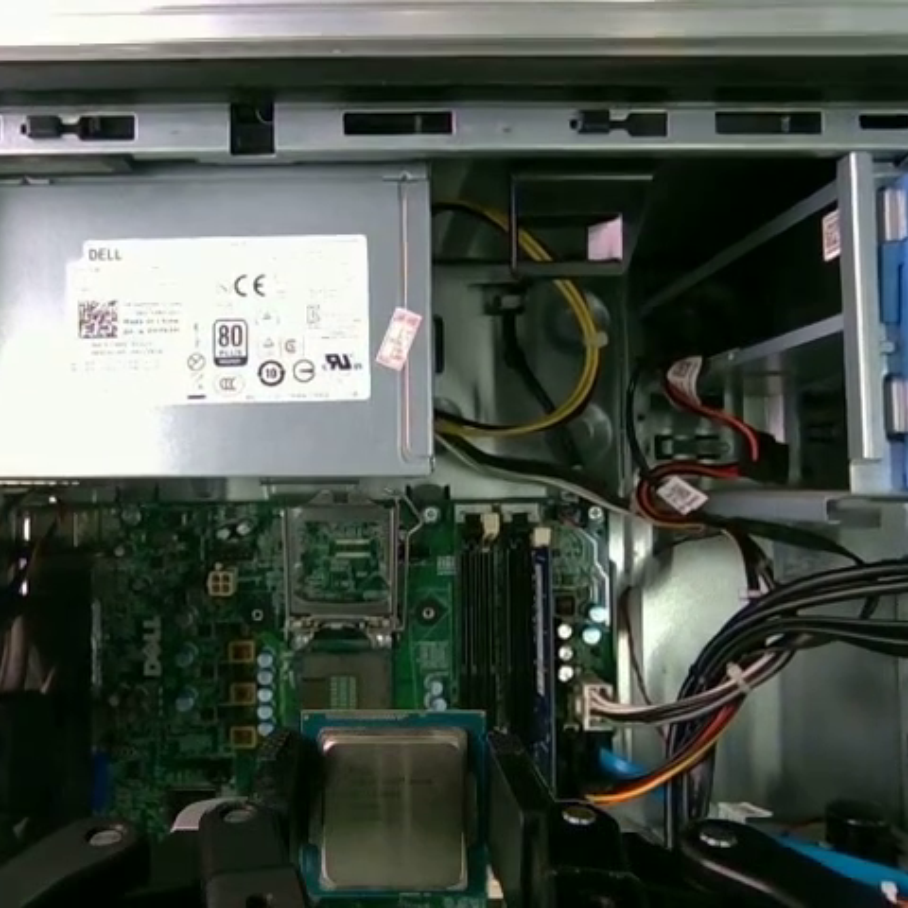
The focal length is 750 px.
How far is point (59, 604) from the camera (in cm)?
25.6
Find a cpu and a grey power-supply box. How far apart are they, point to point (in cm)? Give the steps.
Cpu: at (390, 804), depth: about 14.6 cm
Grey power-supply box: at (165, 322), depth: about 19.1 cm
Gap in the image plane: about 11.7 cm
Depth gap = 19.1 - 14.6 = 4.5 cm
Distance = sqrt(gap in the image plane^2 + depth gap^2) = sqrt(11.7^2 + 4.5^2) = 12.5 cm
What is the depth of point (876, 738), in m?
0.343
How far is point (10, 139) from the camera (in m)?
0.183
